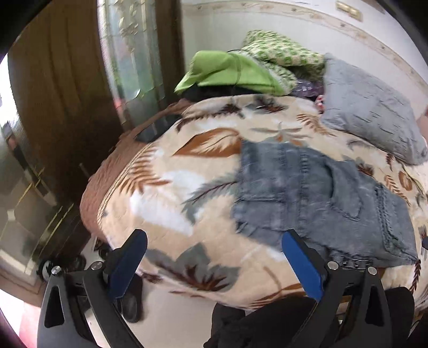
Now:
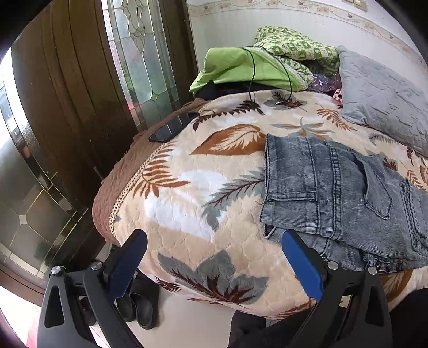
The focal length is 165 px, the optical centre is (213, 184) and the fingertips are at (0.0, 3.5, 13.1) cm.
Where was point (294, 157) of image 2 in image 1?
[266, 162]
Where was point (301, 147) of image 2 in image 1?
[273, 153]
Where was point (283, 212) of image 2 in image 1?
[252, 210]
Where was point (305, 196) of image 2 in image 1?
[273, 197]
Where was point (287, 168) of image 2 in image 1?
[259, 171]
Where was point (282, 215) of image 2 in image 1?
[252, 213]
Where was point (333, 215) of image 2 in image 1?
[299, 215]
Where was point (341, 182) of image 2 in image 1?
[309, 185]
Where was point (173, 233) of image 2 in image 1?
[156, 227]
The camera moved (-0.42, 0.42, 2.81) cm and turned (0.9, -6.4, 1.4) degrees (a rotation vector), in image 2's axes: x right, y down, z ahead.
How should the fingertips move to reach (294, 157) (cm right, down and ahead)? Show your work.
Same point in image 1: (266, 162)
Lens distortion: small
Without the rotation = (266, 162) rotated by (-0.9, 6.4, -1.4) degrees = (286, 162)
Parallax in x = 286 − 294 = -8 px, too small to triangulate
Estimated depth ≈ 21.3 cm
Right of the camera ≈ 11.5 cm
Down from the camera ≈ -3.8 cm
Offset = (right, down, depth) − fingertips = (11.5, -3.8, 21.3) − (0.0, 3.5, 13.1) = (11.5, -7.3, 8.2) cm
Between the fingers? no
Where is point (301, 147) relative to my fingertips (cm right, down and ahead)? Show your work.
Same point in image 1: (273, 153)
Lens distortion: too large to triangulate
Estimated depth ≈ 21.4 cm
Right of the camera ≈ 13.0 cm
Down from the camera ≈ -5.4 cm
Offset = (right, down, depth) − fingertips = (13.0, -5.4, 21.4) − (0.0, 3.5, 13.1) = (13.0, -8.9, 8.3) cm
Between the fingers? no
